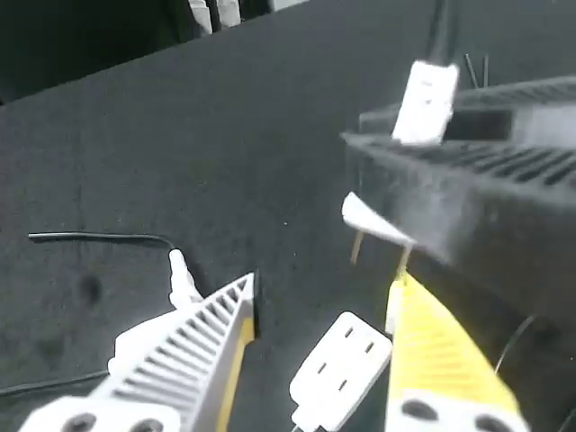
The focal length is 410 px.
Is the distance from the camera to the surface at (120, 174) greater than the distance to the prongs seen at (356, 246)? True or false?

True

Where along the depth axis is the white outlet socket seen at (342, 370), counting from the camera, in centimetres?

20.0 centimetres

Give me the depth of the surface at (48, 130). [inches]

14.4 inches

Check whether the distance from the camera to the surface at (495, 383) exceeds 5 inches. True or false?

False

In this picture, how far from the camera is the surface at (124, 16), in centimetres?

57.9 centimetres

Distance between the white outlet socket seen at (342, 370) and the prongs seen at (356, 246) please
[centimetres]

8.0 centimetres

